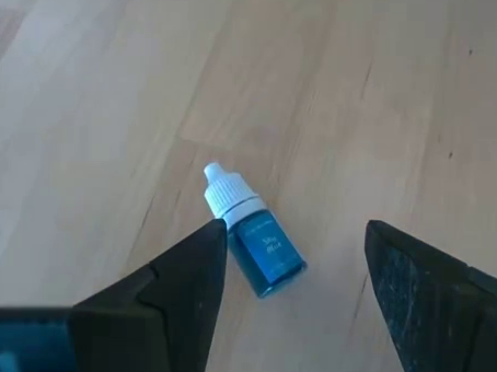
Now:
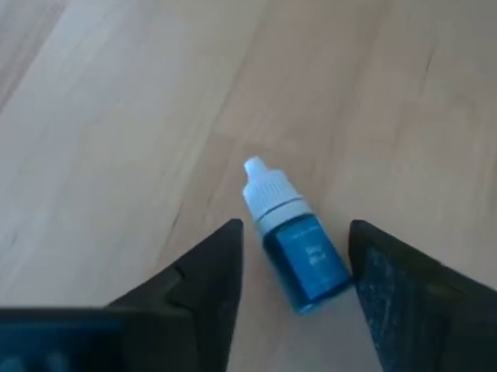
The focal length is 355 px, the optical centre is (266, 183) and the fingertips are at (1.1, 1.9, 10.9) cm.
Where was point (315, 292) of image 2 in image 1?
[274, 277]
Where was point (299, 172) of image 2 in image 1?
[257, 171]
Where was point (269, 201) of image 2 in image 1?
[229, 201]
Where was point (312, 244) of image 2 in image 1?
[268, 235]
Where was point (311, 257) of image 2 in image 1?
[268, 247]
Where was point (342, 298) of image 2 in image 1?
[298, 279]
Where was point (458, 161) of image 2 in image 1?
[392, 160]
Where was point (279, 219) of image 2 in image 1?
[239, 215]
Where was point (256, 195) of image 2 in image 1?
[217, 196]
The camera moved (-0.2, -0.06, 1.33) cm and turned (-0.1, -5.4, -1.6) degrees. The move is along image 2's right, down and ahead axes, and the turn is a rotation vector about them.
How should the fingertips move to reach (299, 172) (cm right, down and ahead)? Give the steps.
Match in image 1: (257, 171)
Lens distortion: small
With the camera's turn undone = (257, 171) rotated by (0.1, 5.4, 1.6) degrees = (291, 171)
Parallax in x = 291 - 299 = -8 px, too small to triangulate
Estimated depth ≈ 12.1 cm
Right of the camera = (x - centre x) · depth / focal length = (299 - 266) · 12.1 / 355 = 1.1 cm
Down from the camera = (y - centre y) · depth / focal length = (172 - 183) · 12.1 / 355 = -0.4 cm
Offset = (right, down, depth) - fingertips = (1.1, -0.4, 12.1) - (1.1, 1.9, 10.9) = (0.0, -2.3, 1.2) cm
Is that point where the fingertips would close? no
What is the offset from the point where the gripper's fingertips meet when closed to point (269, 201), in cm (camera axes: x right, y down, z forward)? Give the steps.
Match in image 1: (229, 201)
Lens distortion: small
With the camera's turn undone = (229, 201) rotated by (0.1, 5.4, 1.6) degrees = (262, 200)
Parallax in x = 262 - 269 = -7 px, too small to triangulate
Estimated depth ≈ 10.3 cm
Right of the camera = (x - centre x) · depth / focal length = (269 - 266) · 10.3 / 355 = 0.1 cm
Down from the camera = (y - centre y) · depth / focal length = (201 - 183) · 10.3 / 355 = 0.5 cm
Offset = (right, down, depth) - fingertips = (0.1, 0.5, 10.3) - (1.1, 1.9, 10.9) = (-1.0, -1.4, -0.6) cm
Is that point where the fingertips would close? maybe
